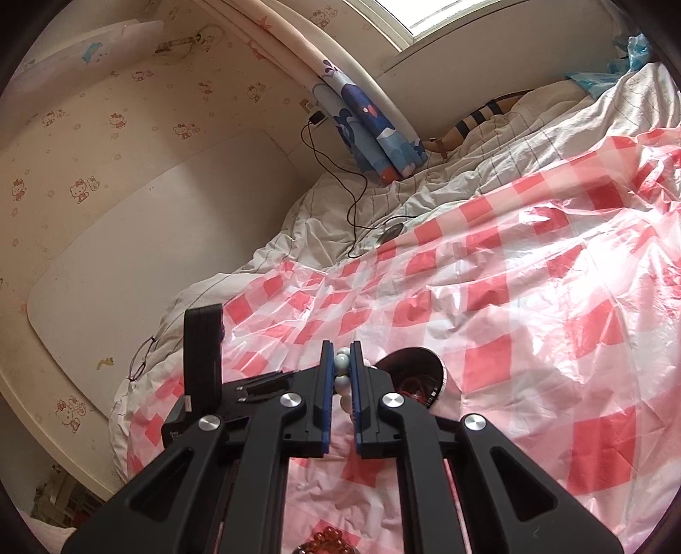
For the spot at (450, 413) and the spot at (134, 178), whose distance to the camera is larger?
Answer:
The spot at (134, 178)
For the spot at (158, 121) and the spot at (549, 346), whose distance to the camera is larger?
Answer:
The spot at (158, 121)
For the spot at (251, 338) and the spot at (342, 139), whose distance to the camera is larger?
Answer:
The spot at (342, 139)
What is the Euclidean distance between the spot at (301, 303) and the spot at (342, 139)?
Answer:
0.766 m
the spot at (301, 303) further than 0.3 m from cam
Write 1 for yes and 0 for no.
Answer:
1
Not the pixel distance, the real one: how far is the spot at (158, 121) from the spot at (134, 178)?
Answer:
0.341 m
